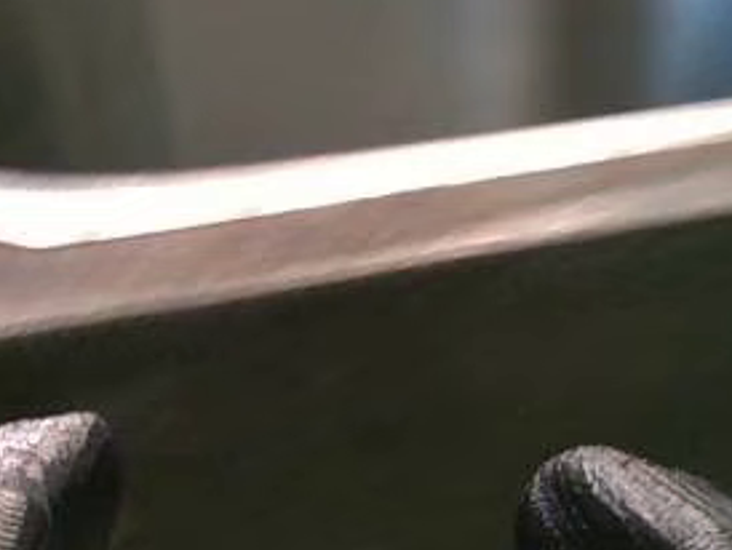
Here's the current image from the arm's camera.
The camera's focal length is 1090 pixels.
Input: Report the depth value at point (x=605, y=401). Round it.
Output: Roughly 21 centimeters from the viewpoint.
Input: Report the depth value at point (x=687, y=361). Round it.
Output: Roughly 21 centimeters from the viewpoint.
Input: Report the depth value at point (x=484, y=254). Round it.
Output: Roughly 19 centimeters from the viewpoint.
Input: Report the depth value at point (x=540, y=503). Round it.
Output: Roughly 10 centimeters from the viewpoint.
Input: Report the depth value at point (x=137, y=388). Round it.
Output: Roughly 18 centimeters from the viewpoint.
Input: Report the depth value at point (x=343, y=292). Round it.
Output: Roughly 18 centimeters from the viewpoint.
